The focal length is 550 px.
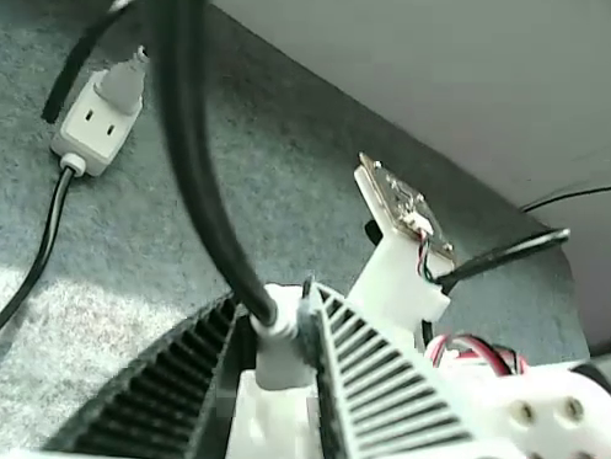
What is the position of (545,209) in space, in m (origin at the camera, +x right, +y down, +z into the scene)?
(0.293, -0.024, 0.686)

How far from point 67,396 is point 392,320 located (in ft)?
0.471

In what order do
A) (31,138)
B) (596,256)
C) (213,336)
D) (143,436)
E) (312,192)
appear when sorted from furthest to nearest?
(596,256)
(312,192)
(31,138)
(213,336)
(143,436)

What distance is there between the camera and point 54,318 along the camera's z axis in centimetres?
24.9

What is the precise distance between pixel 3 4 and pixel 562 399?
0.331m

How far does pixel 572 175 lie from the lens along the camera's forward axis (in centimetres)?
63.7

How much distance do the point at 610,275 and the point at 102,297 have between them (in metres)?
0.798

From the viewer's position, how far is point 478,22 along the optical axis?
45.4cm

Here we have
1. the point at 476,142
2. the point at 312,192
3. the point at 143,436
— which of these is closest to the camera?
the point at 143,436

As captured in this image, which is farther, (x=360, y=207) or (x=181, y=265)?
(x=360, y=207)

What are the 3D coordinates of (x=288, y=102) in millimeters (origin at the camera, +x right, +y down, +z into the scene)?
(-14, -103, 451)

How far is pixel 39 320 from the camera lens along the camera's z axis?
244 millimetres

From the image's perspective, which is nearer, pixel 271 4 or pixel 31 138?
pixel 31 138

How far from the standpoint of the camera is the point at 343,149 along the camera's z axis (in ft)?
1.559

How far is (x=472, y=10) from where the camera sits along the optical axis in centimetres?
44.4

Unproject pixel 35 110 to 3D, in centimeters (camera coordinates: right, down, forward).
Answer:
(-14.2, -6.3, 29.0)

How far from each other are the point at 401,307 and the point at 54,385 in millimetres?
151

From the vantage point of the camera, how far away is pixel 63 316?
0.827ft

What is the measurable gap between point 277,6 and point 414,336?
30.8cm

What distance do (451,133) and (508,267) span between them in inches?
6.06

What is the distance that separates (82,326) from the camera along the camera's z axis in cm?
25.6

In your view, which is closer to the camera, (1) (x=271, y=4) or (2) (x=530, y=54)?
(1) (x=271, y=4)

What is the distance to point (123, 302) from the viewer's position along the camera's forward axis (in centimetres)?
27.5
